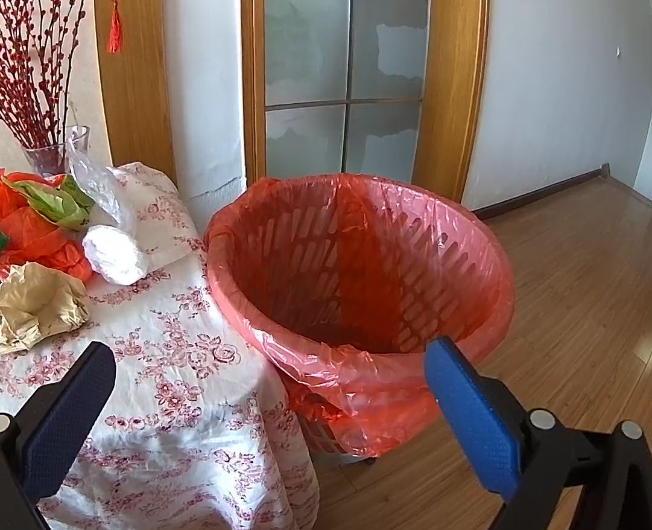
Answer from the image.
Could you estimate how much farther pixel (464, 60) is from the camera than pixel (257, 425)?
106.3 centimetres

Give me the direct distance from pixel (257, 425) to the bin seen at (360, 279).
29.6 centimetres

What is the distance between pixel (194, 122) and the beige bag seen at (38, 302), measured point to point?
75.8 centimetres

